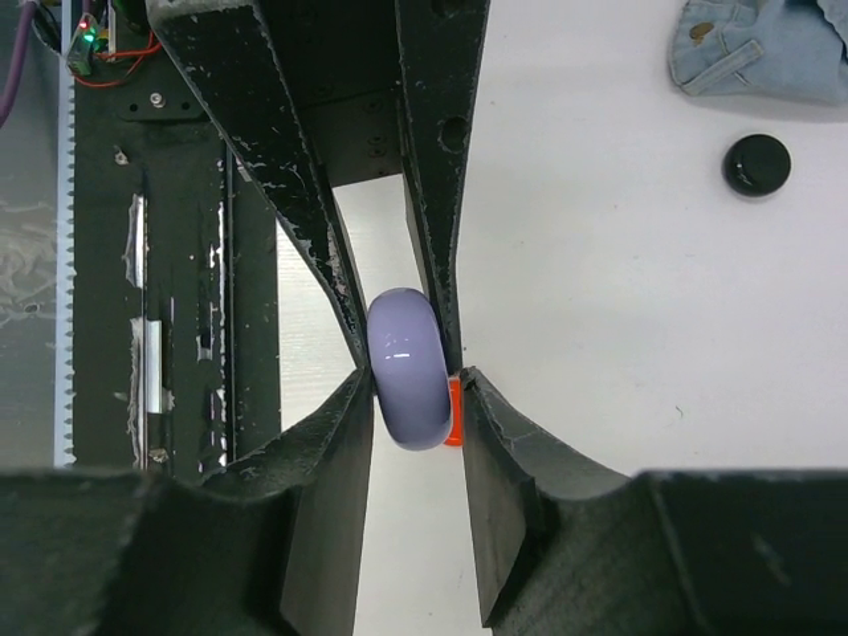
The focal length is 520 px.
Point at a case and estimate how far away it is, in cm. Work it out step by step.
Position in the image: (408, 365)
Edges: (392, 290), (425, 449)
Span in the image = sqrt((425 - 392)**2 + (449 - 290)**2) = 162 px
Real span ~ 4.8 cm
Distance = focal length * real span / span in the image = 520 * 4.8 / 162 = 15.4 cm
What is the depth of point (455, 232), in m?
0.149
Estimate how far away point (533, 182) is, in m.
0.409
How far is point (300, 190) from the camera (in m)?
0.133
